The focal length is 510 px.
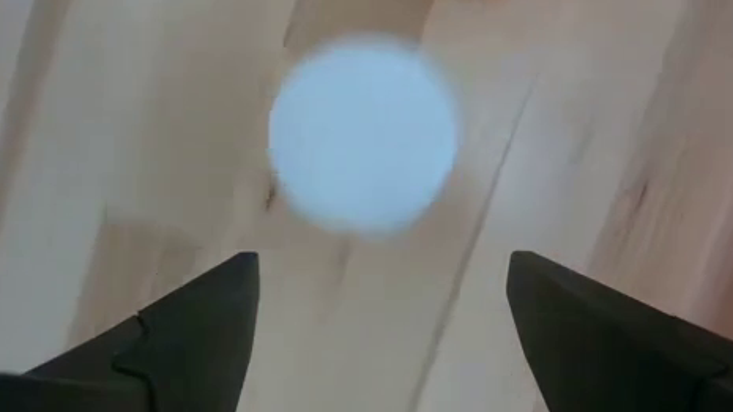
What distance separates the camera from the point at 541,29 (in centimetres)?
18.5

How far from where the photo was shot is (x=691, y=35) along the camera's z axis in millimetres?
190

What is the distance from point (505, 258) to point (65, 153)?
164 millimetres

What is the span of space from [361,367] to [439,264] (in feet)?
0.157

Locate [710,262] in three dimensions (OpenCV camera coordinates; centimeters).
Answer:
(13.0, 2.1, 20.1)

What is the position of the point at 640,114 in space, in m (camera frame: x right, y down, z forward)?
(0.100, -0.034, 0.192)

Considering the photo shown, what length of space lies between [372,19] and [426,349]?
0.401 feet

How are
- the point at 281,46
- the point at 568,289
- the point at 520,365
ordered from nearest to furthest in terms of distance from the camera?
the point at 568,289, the point at 281,46, the point at 520,365

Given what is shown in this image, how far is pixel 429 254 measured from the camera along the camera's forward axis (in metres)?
0.191

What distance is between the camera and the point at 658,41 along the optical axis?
189 mm

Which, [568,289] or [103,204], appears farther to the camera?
[103,204]

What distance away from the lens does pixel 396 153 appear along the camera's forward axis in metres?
0.119

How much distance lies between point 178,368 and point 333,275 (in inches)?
4.85

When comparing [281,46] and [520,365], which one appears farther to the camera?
[520,365]

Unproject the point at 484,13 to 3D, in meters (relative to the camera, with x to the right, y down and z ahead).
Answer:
(0.042, -0.069, 0.182)

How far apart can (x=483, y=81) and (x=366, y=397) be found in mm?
124

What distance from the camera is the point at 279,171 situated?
118 millimetres

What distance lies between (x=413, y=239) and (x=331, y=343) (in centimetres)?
4.9

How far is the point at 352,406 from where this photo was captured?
19.6 cm

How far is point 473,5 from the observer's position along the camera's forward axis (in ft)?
0.595

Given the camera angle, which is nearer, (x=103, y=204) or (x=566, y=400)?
(x=566, y=400)

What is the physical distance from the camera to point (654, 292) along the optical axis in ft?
0.658

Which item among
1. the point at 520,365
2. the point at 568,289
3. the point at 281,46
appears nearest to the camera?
the point at 568,289
